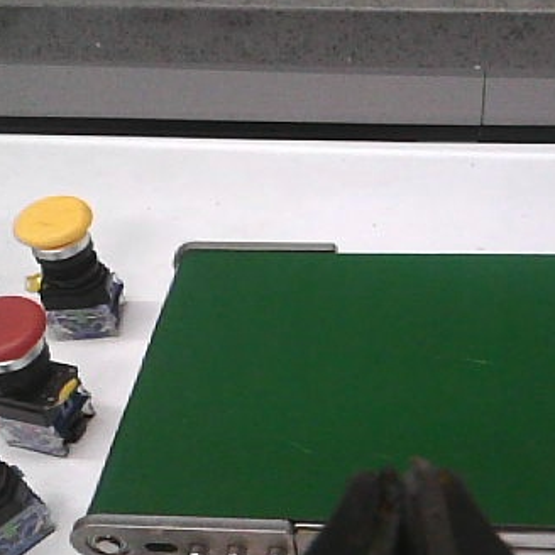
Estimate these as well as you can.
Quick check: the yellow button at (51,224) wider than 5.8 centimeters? No
